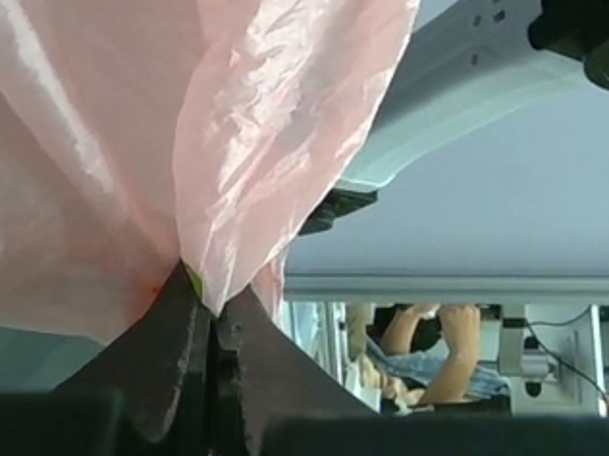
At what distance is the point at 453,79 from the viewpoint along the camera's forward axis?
0.379m

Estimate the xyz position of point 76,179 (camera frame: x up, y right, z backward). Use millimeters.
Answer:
(9, -41, -133)

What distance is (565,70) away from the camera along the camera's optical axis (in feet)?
1.116

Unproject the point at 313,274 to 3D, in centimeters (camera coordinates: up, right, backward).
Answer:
(-5.6, 0.9, -94.6)

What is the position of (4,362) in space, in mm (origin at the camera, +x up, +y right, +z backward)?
(-61, -135, -330)

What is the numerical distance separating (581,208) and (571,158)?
0.196ft

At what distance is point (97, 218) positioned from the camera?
133 mm

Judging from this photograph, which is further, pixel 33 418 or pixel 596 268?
pixel 596 268

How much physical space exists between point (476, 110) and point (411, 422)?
376 mm

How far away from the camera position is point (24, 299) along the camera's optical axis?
141 mm

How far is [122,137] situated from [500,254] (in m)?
0.807

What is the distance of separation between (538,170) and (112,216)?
77.0 centimetres

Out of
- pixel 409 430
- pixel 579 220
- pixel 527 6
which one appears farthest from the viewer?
pixel 579 220

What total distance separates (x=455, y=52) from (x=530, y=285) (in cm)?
56.1

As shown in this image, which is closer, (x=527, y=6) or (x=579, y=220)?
(x=527, y=6)

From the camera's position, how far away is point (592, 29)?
30.3 cm

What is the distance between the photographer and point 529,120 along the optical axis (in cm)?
81.8

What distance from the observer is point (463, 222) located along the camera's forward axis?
2.919ft

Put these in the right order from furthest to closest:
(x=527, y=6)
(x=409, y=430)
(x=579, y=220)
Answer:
1. (x=579, y=220)
2. (x=527, y=6)
3. (x=409, y=430)

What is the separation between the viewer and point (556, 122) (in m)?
0.818

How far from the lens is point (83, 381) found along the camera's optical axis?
0.269 ft

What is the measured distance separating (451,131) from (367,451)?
39.2 cm
